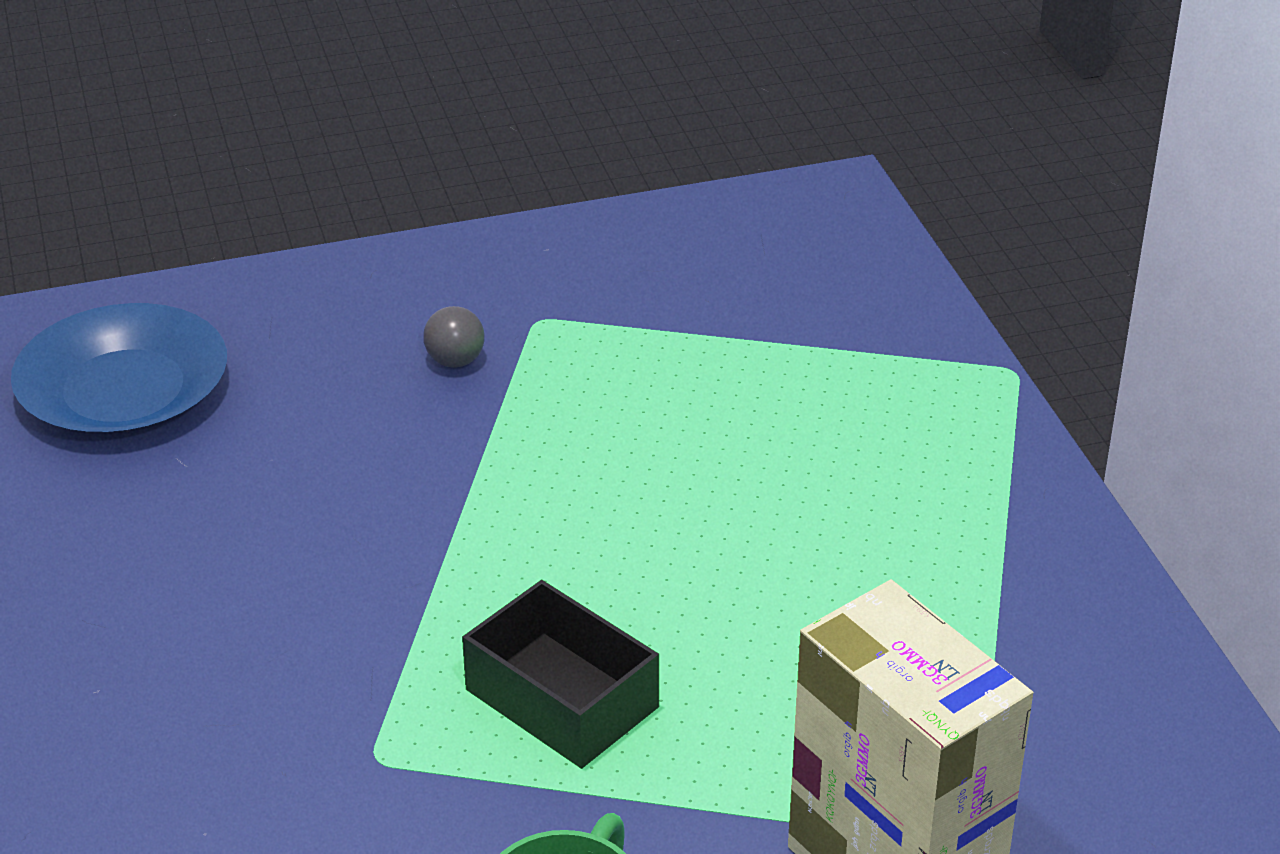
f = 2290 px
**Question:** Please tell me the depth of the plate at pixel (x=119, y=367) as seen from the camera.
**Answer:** 1.60 m

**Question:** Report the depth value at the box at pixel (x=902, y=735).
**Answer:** 1.12 m

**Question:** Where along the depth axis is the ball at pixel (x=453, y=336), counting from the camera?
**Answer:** 1.58 m

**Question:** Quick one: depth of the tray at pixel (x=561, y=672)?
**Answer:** 1.37 m

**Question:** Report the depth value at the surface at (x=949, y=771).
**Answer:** 1.11 m

